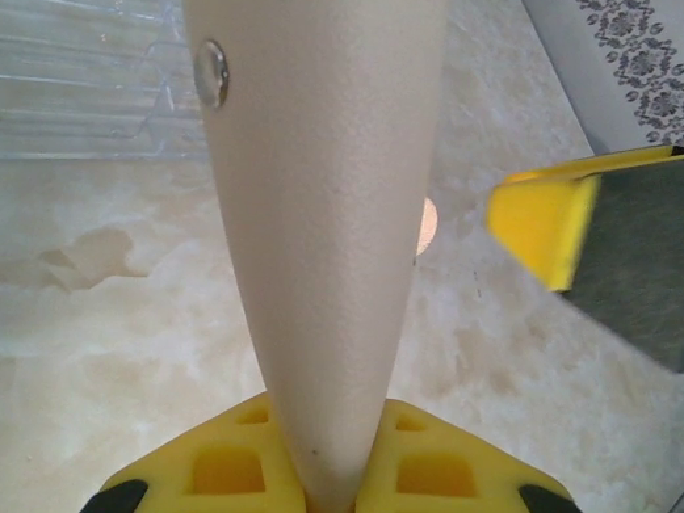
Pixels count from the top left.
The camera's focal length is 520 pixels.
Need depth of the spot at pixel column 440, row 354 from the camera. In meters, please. The depth is 0.342 meters.
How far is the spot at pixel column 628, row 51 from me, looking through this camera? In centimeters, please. The depth is 65.3 centimeters.
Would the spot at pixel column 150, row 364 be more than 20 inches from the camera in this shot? Nope
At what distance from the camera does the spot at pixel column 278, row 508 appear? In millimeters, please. Around 59 millimeters.
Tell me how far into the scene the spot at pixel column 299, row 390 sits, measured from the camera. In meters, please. It's 0.060 meters away.
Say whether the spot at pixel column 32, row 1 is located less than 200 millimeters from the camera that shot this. Nope
